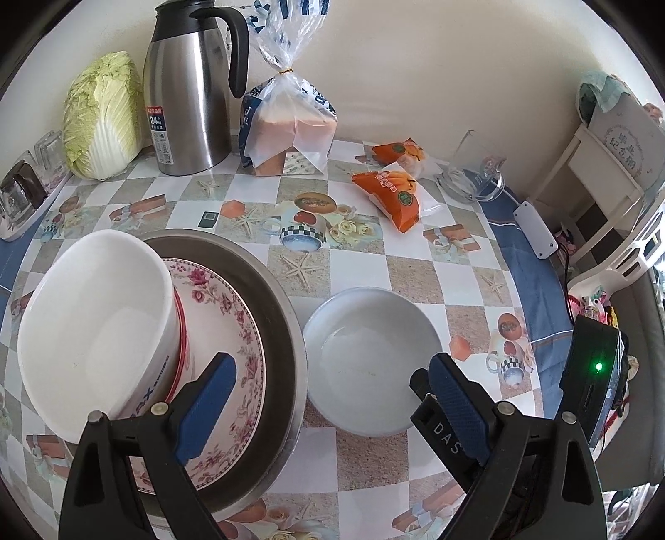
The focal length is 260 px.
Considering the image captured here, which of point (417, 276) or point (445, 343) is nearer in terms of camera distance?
point (445, 343)

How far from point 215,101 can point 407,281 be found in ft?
1.101

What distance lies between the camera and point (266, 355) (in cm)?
15.9

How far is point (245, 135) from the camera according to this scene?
0.851 feet

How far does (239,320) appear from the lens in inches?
6.79

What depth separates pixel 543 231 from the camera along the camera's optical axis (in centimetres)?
35.6

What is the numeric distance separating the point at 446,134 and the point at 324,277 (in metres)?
0.400

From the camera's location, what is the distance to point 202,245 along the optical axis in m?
0.189

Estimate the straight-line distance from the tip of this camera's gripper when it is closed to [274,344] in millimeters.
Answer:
49

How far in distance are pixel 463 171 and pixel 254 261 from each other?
38.0cm

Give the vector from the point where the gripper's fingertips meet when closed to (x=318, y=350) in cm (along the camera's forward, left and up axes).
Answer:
(6.1, 1.0, -1.5)

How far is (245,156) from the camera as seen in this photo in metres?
0.278

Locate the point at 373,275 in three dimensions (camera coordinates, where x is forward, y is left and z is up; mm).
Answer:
(274, -45, 11)

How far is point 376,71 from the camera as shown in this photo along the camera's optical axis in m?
0.304

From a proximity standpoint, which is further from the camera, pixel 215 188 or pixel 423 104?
pixel 423 104

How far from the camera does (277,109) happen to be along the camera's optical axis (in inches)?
9.28

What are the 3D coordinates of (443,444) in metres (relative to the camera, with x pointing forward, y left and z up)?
(0.097, -0.054, -0.076)

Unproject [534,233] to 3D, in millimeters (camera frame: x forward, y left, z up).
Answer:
(375, -398, 102)

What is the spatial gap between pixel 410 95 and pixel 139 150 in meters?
0.477

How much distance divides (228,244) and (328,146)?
20.1 cm

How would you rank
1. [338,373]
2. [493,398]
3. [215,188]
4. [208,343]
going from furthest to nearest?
[215,188]
[493,398]
[338,373]
[208,343]

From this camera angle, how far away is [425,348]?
0.196m

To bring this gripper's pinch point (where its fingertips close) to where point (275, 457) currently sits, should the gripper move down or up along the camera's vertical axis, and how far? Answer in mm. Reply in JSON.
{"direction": "down", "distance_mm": 65}

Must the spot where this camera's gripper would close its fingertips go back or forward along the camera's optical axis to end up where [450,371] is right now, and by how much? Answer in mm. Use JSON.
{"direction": "back", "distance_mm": 38}

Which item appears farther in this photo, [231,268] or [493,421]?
[231,268]

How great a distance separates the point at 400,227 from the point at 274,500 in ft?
1.033

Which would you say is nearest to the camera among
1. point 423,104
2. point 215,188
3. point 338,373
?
point 338,373
